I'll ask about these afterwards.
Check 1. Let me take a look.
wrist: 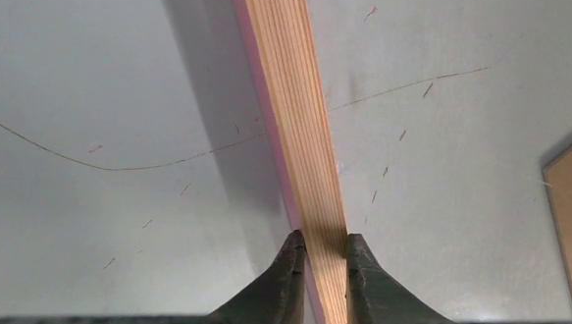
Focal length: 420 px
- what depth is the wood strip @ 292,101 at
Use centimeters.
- 12.1 centimeters, roughly.
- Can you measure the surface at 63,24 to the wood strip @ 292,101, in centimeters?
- I get 6.2 centimeters.
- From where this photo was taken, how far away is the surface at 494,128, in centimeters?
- 17.4 centimeters from the camera.
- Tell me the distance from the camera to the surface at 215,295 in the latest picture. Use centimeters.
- Looks like 16.0 centimeters.
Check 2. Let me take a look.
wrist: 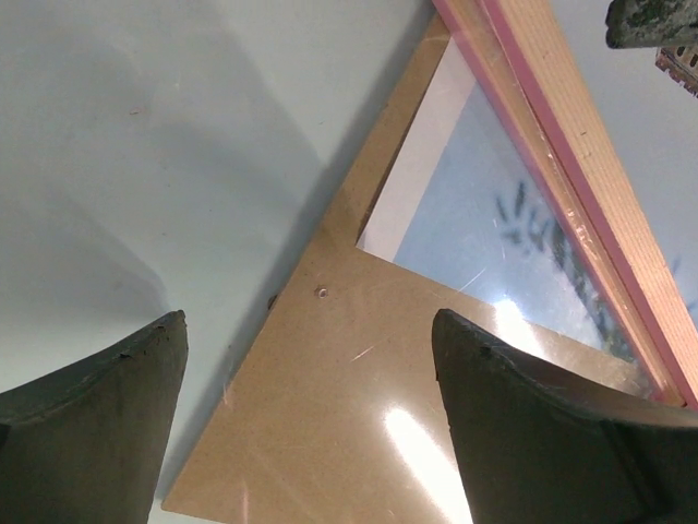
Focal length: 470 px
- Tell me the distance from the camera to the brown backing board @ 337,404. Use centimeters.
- The depth is 18.4 centimeters.
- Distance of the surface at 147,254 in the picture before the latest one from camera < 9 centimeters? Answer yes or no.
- No
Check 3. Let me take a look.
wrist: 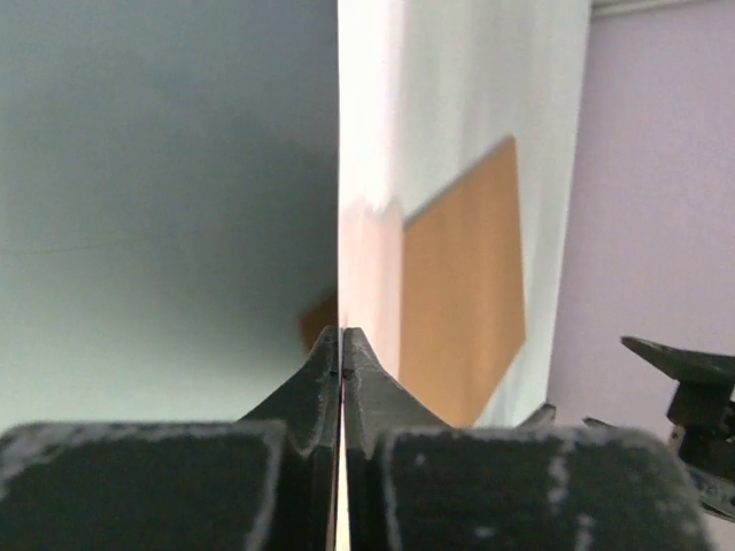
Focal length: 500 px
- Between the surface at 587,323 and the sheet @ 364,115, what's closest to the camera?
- The sheet @ 364,115, by the look of it.
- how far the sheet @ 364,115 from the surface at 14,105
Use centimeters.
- I get 22.5 centimeters.
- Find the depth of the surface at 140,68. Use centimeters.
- About 21.7 centimeters.
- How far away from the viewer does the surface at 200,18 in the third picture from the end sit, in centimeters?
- About 12.6 centimeters from the camera.
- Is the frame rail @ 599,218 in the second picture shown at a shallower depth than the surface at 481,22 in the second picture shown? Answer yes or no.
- No
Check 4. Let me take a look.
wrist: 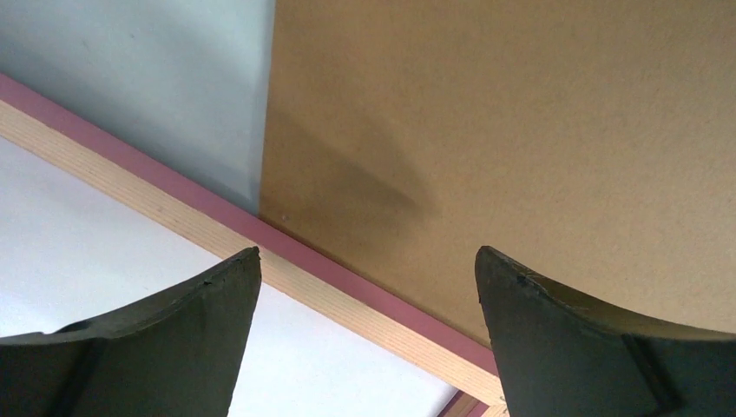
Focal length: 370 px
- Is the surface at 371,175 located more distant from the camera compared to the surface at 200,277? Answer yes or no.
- Yes
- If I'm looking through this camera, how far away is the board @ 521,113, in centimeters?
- It's roughly 15.7 centimeters from the lens.
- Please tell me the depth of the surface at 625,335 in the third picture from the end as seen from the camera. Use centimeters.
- Estimated at 23.7 centimeters.
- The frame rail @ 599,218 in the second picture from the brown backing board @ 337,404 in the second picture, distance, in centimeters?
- Roughly 12.5 centimeters.
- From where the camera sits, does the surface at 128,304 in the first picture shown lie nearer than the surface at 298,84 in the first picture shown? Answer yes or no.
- No
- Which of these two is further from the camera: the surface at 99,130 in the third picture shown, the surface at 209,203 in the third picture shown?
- The more distant is the surface at 209,203 in the third picture shown.
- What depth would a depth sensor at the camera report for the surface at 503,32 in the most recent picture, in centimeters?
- Looks like 14.8 centimeters.
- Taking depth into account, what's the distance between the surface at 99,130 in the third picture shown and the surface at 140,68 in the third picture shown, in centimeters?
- Close to 3.5 centimeters.
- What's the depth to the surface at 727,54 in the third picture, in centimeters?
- 77.5 centimeters from the camera.
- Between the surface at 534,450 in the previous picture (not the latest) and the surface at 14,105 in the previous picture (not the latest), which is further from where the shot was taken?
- The more distant is the surface at 14,105 in the previous picture (not the latest).
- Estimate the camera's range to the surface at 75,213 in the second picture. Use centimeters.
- Close to 13.2 centimeters.
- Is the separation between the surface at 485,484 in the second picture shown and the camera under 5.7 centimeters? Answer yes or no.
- No
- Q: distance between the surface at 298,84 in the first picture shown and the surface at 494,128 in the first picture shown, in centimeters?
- Somewhere around 10.1 centimeters.
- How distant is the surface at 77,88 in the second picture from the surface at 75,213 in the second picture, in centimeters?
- Around 3.5 centimeters, point to point.
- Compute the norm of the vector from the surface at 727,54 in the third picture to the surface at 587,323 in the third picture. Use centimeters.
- Close to 47.8 centimeters.
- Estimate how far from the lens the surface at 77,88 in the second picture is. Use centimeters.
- That's 12.4 centimeters.
